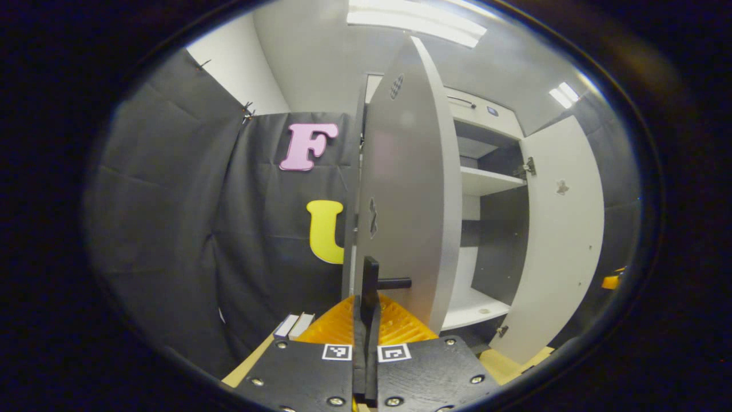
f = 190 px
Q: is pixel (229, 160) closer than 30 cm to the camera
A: No.
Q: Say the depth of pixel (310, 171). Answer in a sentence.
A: From the lens, pixel (310, 171) is about 70.9 cm away.
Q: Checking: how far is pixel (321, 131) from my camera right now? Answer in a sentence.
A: From the lens, pixel (321, 131) is about 74.1 cm away.
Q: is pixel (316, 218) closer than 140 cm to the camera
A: Yes.
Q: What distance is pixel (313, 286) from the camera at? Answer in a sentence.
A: Looking through the camera, pixel (313, 286) is about 63.4 cm away.
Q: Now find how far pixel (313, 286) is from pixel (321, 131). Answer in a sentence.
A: The Euclidean distance from pixel (321, 131) to pixel (313, 286) measures 74.7 cm.
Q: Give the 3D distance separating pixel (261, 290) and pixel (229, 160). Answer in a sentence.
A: The actual distance between pixel (261, 290) and pixel (229, 160) is close to 71.4 cm.
